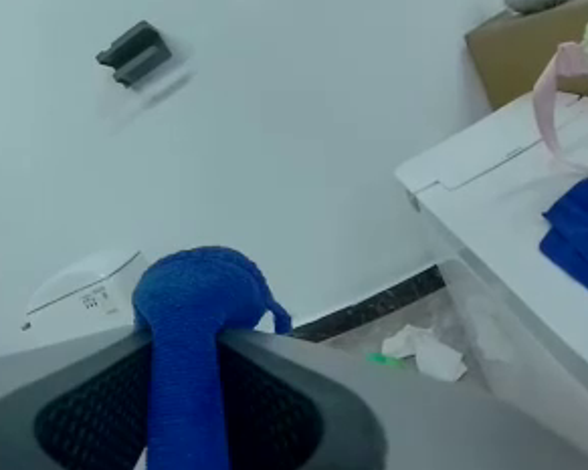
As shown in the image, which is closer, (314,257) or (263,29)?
(263,29)

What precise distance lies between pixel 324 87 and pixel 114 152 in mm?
643

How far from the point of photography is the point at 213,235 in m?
0.91

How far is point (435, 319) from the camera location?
37.53 inches

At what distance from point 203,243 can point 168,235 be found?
0.11 metres

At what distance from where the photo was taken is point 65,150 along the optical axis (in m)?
0.76

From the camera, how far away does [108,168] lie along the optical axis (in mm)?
797

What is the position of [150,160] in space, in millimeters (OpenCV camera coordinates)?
(-413, -215, 801)

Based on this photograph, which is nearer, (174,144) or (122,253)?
(122,253)

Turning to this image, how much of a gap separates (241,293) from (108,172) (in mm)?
902

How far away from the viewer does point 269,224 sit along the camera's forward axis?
91.1 centimetres

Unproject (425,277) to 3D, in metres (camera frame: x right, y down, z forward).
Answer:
(0.422, 0.140, 1.021)

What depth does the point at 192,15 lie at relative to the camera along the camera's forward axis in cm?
65.3

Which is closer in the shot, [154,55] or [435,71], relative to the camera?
[154,55]

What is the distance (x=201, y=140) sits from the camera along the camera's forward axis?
793 mm

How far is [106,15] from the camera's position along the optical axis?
613 mm

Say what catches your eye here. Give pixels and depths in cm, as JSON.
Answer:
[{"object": "soft blue cloth", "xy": [192, 299], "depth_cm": 10.3}]

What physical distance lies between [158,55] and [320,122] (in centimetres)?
47.5
